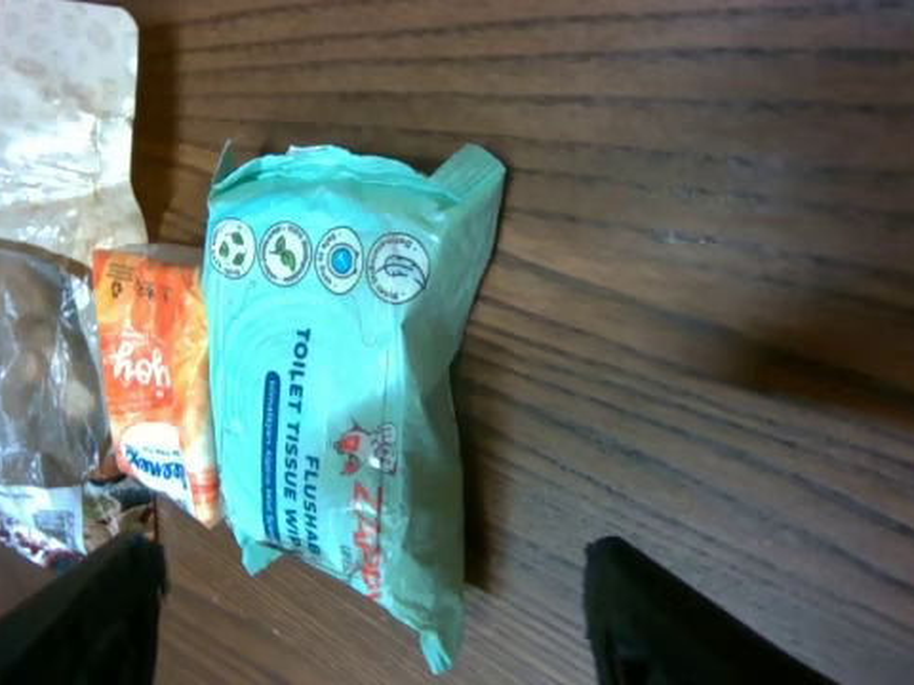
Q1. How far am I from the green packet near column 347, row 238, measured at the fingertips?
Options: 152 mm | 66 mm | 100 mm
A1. 66 mm

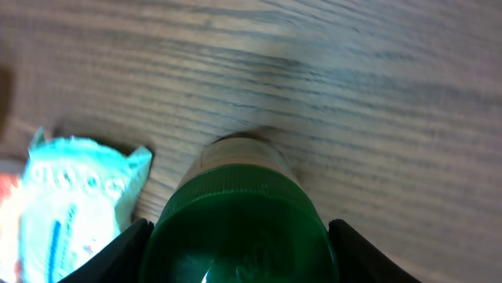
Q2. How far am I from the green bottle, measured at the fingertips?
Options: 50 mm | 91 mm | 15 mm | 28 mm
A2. 15 mm

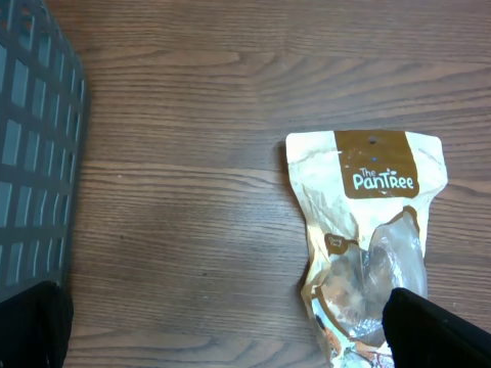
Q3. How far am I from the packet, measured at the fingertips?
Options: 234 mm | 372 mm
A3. 234 mm

